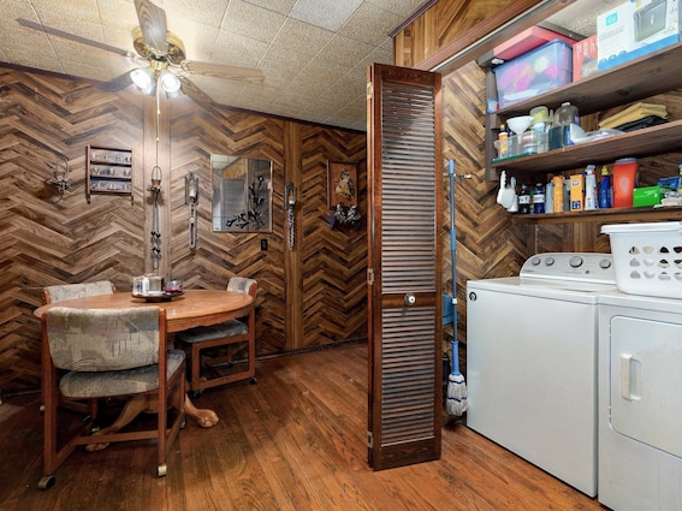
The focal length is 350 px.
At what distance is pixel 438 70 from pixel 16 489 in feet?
9.71

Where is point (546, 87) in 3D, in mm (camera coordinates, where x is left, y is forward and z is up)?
(-1179, 2029, 964)

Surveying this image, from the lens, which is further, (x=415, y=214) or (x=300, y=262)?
(x=300, y=262)

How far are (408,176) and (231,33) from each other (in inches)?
60.9

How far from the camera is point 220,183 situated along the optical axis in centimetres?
353

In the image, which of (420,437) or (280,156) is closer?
(420,437)

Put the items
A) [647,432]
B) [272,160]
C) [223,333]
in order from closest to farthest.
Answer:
[647,432], [223,333], [272,160]

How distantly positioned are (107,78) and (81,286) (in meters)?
1.76

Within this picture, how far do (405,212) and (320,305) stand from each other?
2437 mm

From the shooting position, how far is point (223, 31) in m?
2.29

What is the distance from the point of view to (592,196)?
205 cm

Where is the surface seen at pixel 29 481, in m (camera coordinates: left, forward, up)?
(1.51, 1.72, -1.10)

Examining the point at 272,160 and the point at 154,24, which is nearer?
the point at 154,24

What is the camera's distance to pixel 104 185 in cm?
307

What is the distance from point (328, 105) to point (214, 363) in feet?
8.80

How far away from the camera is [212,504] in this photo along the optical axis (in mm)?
1580

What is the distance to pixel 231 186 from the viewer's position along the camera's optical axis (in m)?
3.57

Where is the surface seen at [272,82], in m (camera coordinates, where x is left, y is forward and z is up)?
(0.58, 3.01, 1.47)

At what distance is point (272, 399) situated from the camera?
2.70 meters

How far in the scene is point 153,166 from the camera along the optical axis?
128 inches

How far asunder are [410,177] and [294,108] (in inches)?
86.8

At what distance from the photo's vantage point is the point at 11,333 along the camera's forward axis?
279 centimetres

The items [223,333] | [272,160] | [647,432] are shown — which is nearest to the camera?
[647,432]
